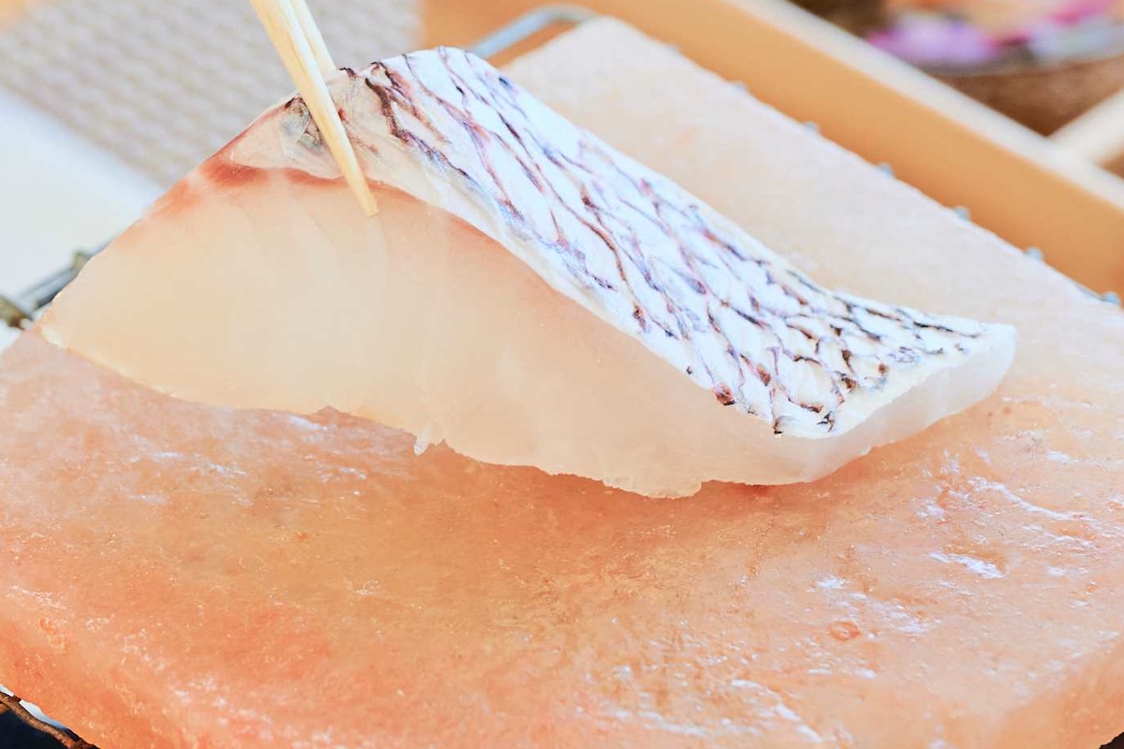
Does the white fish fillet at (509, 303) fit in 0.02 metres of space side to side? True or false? false
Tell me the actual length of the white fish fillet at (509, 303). approximately 0.103 metres
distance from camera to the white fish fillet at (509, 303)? approximately 0.534 metres
